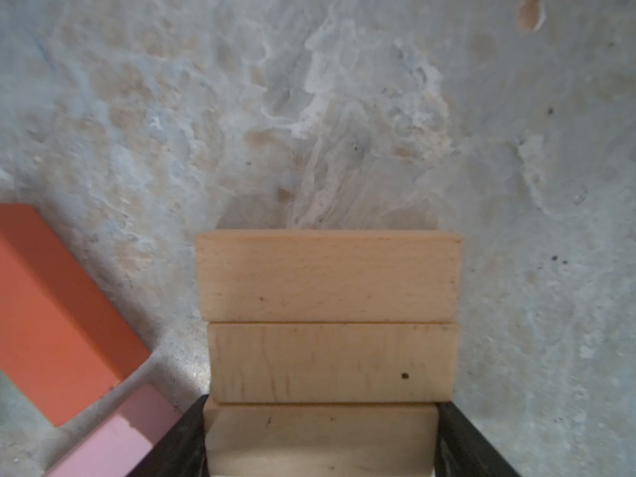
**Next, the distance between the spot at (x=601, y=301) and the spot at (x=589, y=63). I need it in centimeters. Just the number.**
7.2

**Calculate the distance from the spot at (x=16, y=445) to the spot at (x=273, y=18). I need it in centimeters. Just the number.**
17.1

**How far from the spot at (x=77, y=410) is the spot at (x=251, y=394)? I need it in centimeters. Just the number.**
5.5

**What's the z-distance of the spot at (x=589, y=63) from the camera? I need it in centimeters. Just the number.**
8.2

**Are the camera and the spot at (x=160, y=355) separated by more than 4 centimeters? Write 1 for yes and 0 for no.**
1

